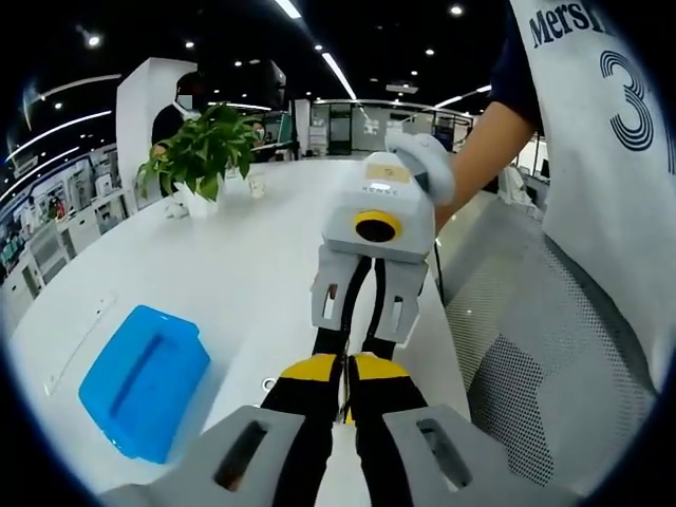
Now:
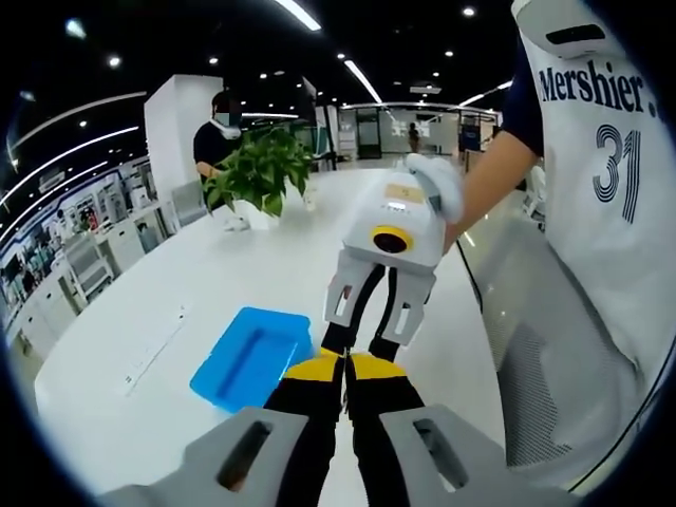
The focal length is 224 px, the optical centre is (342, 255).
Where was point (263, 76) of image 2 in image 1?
[238, 64]
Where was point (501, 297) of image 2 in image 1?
[472, 304]
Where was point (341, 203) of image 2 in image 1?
[292, 190]
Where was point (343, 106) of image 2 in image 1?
[317, 100]
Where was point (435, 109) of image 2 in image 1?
[410, 109]
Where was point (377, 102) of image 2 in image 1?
[352, 99]
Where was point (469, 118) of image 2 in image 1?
[444, 120]
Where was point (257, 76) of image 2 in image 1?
[231, 63]
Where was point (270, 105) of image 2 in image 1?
[244, 95]
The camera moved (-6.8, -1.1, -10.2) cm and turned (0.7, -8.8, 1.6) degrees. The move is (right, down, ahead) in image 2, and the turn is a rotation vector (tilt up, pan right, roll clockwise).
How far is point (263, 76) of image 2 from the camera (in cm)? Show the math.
Same point in image 1: (238, 64)
Lens distortion: too large to triangulate
Depth ≈ 311.8 cm
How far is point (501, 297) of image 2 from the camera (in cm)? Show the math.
Same point in image 1: (472, 304)
Lens distortion: too large to triangulate
Depth ≈ 32.7 cm
